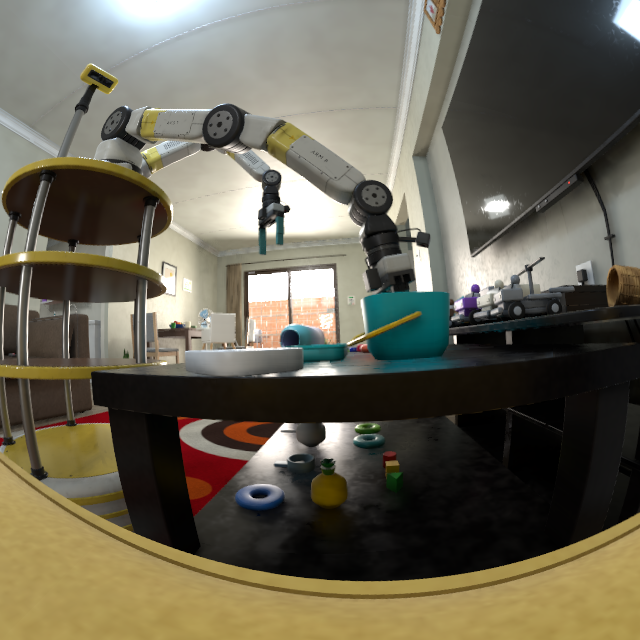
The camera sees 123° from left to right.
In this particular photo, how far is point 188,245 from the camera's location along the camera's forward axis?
5.086 meters

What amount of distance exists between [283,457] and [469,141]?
1.680 metres

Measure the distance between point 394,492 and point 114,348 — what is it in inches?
148.09

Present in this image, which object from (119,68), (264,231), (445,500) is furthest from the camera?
(119,68)

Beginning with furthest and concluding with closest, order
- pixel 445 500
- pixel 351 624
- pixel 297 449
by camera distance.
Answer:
1. pixel 297 449
2. pixel 445 500
3. pixel 351 624

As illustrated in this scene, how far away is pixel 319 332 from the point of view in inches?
39.16

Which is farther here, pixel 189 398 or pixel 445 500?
pixel 445 500

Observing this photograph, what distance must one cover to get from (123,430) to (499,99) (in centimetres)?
155.1

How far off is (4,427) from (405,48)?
296.4 cm

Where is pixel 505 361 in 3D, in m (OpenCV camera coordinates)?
(0.206, 0.046, 0.285)

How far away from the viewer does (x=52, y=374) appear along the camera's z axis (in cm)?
40.1

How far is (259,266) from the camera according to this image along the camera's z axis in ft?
20.346

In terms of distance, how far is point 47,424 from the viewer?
1.232 metres

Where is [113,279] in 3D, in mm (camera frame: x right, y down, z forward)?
(-506, -99, 604)

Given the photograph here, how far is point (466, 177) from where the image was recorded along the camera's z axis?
1381mm

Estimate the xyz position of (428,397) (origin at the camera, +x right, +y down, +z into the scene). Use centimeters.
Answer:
(11.0, 7.8, 28.0)

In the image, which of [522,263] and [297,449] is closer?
[297,449]

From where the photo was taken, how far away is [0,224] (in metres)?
1.450

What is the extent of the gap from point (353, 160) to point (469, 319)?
3.197 metres

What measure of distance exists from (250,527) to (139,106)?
3.065 m

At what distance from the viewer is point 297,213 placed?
4.648m

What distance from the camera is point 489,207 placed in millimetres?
1181

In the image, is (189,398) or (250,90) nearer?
(189,398)
